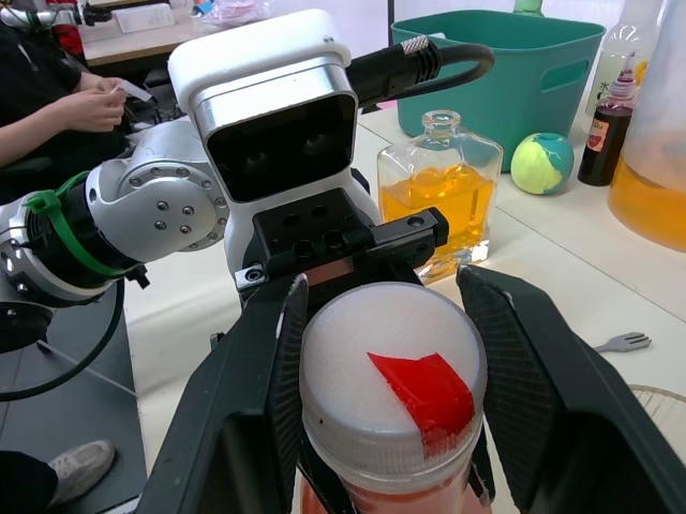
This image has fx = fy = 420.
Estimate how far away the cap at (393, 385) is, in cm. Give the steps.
Real span: about 4.2 cm
Edges: (393, 283), (393, 493)
Span in the image = 493 - 283 = 210 px
Depth = focal length * real span / span in the image = 420 * 4.2 / 210 = 8.4 cm
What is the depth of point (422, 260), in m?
0.146
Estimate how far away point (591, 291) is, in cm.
35.9
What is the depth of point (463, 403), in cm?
7.3
